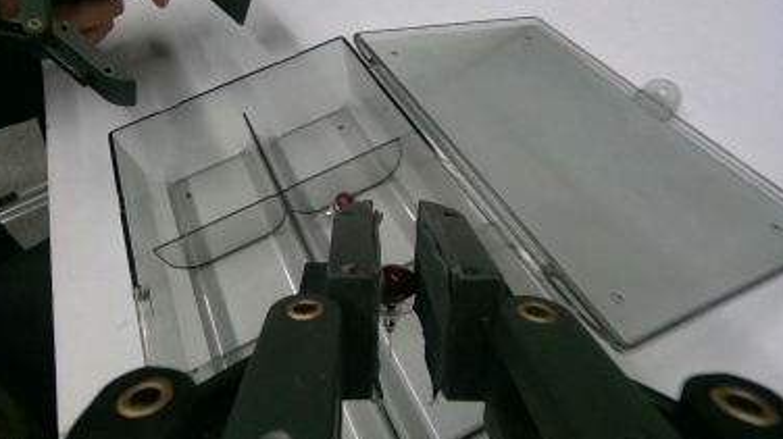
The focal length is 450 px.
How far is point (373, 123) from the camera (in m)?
0.250
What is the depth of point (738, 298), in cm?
16.8
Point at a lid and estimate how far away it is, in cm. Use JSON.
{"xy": [646, 225], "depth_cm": 19.0}
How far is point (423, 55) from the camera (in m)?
0.277
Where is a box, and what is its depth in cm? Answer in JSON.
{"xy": [471, 115], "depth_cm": 24.1}
